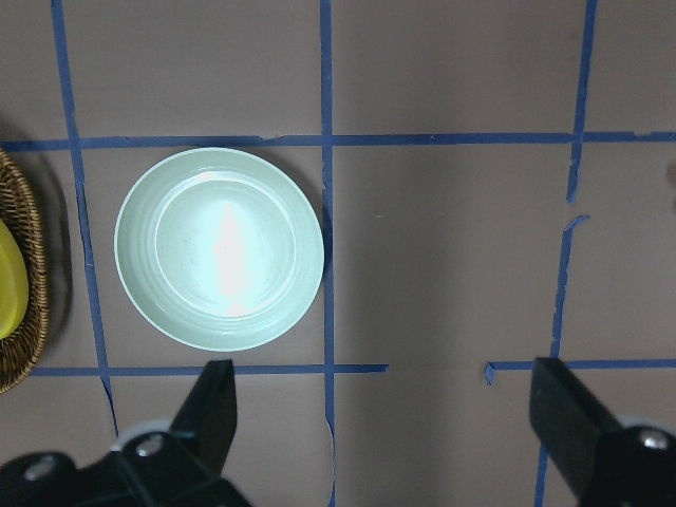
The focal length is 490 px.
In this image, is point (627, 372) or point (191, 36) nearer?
point (191, 36)

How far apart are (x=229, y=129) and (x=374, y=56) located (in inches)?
5.92

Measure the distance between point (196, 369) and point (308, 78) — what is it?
318mm

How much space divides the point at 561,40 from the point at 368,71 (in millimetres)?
179

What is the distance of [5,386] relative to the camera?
1.611 ft

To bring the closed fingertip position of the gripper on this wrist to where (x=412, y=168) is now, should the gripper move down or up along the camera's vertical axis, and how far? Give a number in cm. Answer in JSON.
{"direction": "up", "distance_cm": 11.9}

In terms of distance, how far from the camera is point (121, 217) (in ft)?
1.523

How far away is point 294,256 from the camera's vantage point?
1.600 ft

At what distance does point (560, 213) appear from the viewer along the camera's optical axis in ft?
1.609

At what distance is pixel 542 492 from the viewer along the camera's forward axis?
569 millimetres

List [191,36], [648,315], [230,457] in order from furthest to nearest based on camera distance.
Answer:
[230,457], [648,315], [191,36]

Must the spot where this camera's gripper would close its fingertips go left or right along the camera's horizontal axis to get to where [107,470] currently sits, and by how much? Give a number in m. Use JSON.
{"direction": "left", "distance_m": 0.059}

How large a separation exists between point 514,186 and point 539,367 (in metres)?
0.373

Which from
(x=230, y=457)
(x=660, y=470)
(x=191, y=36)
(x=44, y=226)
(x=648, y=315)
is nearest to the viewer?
(x=660, y=470)

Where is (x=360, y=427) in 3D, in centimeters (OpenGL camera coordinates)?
(1.6, -19.4, -54.5)

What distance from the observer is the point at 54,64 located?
0.451 metres

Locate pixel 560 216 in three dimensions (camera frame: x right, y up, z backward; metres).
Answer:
(0.212, 0.035, -0.491)

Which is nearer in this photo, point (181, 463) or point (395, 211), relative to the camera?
point (181, 463)

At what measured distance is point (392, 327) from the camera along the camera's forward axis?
1.697 feet

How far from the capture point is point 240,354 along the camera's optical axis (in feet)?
1.711

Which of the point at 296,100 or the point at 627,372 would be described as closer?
the point at 296,100

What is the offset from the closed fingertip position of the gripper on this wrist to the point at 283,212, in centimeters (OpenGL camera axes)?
(-7.2, 7.6, -31.7)

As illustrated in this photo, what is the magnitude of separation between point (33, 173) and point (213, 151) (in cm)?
18.2

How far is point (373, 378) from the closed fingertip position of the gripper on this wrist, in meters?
0.385

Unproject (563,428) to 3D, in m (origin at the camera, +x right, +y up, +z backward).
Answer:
(0.055, -0.045, -0.124)

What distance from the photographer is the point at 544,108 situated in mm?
466

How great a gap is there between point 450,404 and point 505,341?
0.299 ft
